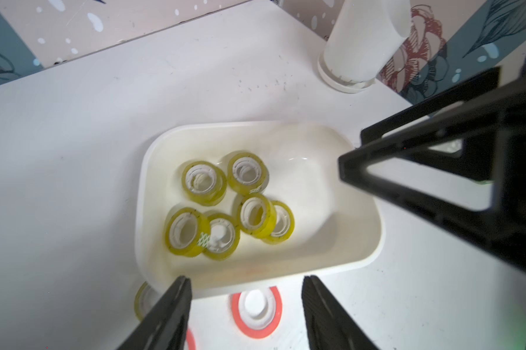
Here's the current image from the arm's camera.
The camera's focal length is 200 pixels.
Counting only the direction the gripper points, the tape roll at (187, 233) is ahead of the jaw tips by 10.4 centimeters.
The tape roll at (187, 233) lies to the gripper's left.
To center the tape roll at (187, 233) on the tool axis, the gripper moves 6.6 centimeters to the left and 6.8 centimeters down.
